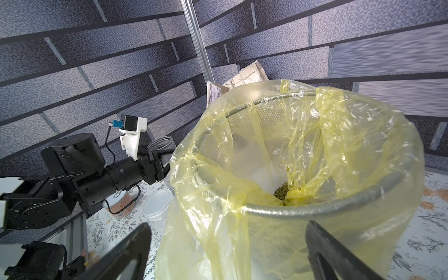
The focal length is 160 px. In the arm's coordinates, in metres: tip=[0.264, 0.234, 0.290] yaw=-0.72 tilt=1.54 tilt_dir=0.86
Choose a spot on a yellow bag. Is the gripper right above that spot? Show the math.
Yellow bag: pixel (351, 135)
Spot straight below the gripper: (243, 272)
Offset right in the picture ≈ 0.161 m
Offset up in the picture ≈ 0.129 m
Picture right, in the arm's axes = (cos(yaw), sin(yaw)) = (cos(-0.72), sin(-0.72)) = (0.752, -0.659)
Picture up, in the arm's axes = (-sin(yaw), cos(yaw)) = (0.659, 0.752)
Move = offset right × picture right + offset up × picture up = 0.161 × (0.752, -0.659) + 0.129 × (0.659, 0.752) = (0.206, -0.009) m
Goal = tip + move = (0.264, 0.234) + (0.206, -0.009) = (0.470, 0.225) m
Length of the move = √(0.206² + (-0.009)²) = 0.206 m
Lined up (within 0.02 m)? 0.206 ≥ 0.02, so no
